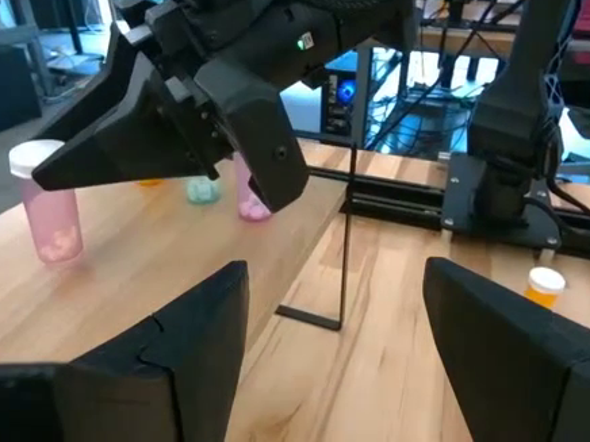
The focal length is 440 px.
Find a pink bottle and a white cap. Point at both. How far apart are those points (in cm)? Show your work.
Pink bottle: at (52, 206), depth ≈ 21.7 cm
White cap: at (30, 152), depth ≈ 20.1 cm
Gap in the image plane ≈ 2.5 cm
Depth gap = 21.7 - 20.1 = 1.6 cm
Straight-line distance = sqrt(gap in the image plane^2 + depth gap^2) = sqrt(2.5^2 + 1.6^2) = 3.0 cm
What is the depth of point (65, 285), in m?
0.227
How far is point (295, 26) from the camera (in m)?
0.200
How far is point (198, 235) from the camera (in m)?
0.265
